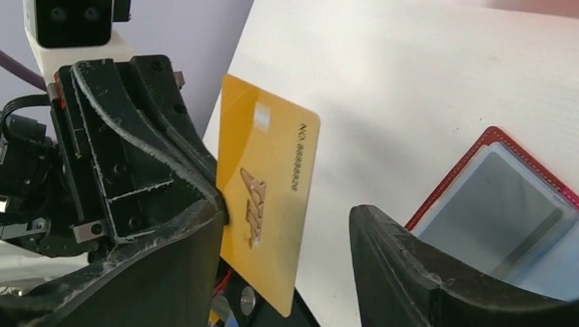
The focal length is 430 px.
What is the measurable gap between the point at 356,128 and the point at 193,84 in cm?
41.0

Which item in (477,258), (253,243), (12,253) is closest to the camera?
(253,243)

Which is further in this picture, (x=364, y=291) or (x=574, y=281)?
(x=574, y=281)

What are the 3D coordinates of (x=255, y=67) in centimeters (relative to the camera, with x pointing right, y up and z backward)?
(-4.5, 13.1, -58.9)

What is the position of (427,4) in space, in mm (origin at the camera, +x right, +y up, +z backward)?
(108, 125, -335)

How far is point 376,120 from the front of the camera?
1.170ft

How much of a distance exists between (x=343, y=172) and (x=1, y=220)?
10.92 inches

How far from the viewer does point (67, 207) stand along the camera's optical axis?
0.323 m

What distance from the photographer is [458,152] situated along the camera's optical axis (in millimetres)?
282

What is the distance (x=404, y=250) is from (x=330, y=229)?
28.6cm

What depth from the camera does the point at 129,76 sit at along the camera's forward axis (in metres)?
0.244

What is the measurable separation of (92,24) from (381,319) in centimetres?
23.6

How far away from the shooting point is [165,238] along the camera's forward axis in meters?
0.103

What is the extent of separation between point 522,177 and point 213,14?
0.564m

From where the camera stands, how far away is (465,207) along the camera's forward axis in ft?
0.849

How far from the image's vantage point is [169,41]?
67.0 cm

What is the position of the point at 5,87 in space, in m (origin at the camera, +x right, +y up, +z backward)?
(-0.404, 0.108, -0.609)

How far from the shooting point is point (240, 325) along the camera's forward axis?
0.462 metres

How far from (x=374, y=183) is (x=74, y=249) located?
0.248 meters

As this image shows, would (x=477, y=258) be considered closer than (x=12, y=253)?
Yes

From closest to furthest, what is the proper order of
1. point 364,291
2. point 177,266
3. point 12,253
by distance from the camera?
point 177,266, point 364,291, point 12,253

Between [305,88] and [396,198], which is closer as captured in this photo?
[396,198]

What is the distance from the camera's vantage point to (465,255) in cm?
25.2
